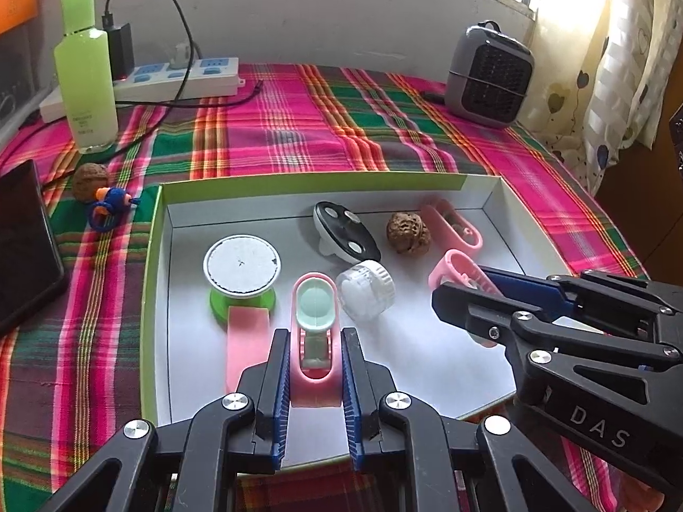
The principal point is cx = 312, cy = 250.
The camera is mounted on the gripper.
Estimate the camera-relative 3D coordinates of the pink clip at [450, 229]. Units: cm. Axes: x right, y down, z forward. (8.7, -1.7, 19.4)
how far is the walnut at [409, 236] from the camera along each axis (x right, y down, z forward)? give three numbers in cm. (5.4, -1.1, 18.0)
